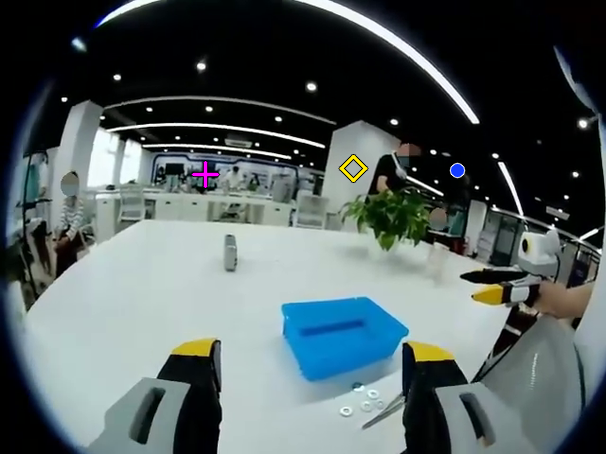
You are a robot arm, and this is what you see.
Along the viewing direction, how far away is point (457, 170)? 1.67 m
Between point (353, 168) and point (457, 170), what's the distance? 1.72 m
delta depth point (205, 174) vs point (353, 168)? 1.57 m
